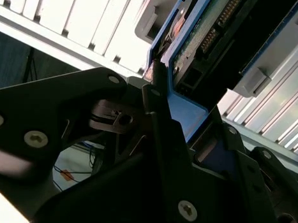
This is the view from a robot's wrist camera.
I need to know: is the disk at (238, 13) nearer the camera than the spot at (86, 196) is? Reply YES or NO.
NO
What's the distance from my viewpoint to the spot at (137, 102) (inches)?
~4.4in
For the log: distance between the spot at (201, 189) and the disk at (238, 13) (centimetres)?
~8.1cm
